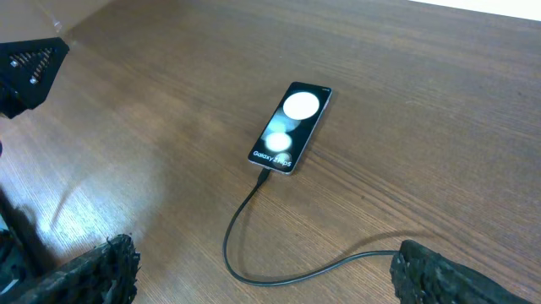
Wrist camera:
What's the distance from the claw tips to the phone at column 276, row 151 in centimetres?
30 centimetres
